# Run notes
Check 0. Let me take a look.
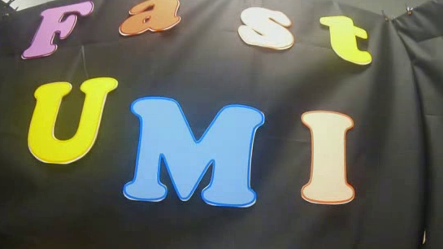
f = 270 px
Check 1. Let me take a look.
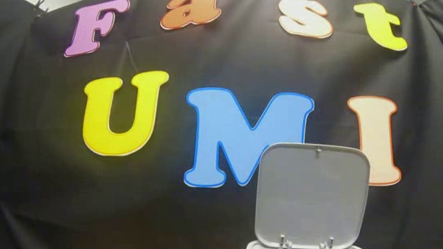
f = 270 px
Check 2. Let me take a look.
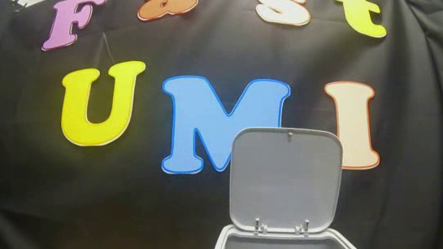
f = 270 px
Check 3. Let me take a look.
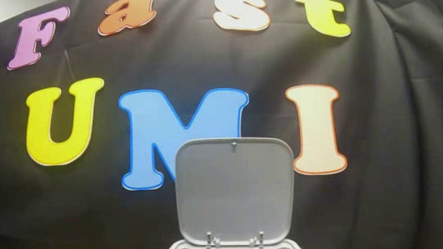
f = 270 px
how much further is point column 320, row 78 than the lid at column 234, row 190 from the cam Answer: About 32.5 cm
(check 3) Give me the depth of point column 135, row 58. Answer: About 74.2 cm
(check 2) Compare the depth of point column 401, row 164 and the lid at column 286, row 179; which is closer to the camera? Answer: The lid at column 286, row 179
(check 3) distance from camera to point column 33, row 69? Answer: About 72.2 cm
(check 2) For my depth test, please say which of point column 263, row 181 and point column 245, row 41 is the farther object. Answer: Point column 245, row 41
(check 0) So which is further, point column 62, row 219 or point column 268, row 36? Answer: Point column 268, row 36
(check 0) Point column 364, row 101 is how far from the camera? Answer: About 73.1 cm
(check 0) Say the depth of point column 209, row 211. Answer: About 60.1 cm
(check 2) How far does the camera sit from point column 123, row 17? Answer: About 78.7 cm
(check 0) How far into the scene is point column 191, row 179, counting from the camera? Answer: About 62.1 cm
